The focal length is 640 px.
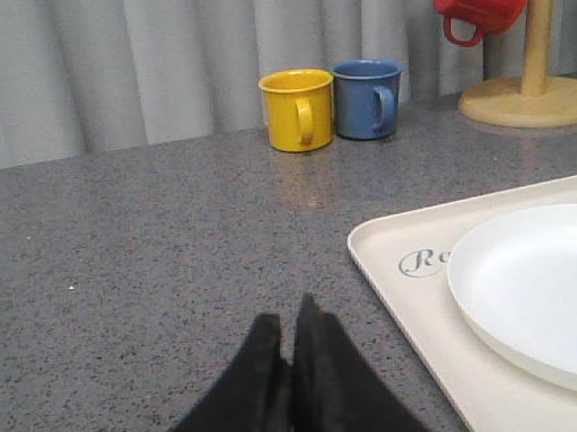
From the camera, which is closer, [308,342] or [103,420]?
[308,342]

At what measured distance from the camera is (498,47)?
0.783 meters

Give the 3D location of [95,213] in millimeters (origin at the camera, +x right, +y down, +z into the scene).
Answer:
(-173, -2, 580)

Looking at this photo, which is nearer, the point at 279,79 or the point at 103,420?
the point at 103,420

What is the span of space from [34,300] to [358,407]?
42.1cm

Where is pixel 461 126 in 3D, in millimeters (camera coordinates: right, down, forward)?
(185, -95, 683)

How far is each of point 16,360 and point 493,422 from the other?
279 mm

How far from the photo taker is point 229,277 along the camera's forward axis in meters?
0.460

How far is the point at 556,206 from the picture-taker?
0.456 meters

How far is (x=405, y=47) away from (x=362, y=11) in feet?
0.219

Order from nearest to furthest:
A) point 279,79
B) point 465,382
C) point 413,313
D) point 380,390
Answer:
point 380,390
point 465,382
point 413,313
point 279,79

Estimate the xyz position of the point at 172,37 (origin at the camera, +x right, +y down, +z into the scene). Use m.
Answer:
(-0.122, -0.188, 0.682)

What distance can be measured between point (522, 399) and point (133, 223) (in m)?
0.350

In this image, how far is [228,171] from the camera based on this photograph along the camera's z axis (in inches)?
25.13

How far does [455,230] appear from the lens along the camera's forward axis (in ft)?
1.576

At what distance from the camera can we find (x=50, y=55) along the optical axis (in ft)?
2.172

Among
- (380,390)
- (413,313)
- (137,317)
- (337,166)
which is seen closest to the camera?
(380,390)

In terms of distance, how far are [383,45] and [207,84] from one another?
0.669 ft

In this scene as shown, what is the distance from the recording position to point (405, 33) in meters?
0.739

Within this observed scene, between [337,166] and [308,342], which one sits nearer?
[308,342]

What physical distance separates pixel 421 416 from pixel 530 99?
482mm

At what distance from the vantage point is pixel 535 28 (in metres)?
0.674

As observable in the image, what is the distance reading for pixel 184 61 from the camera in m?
0.695
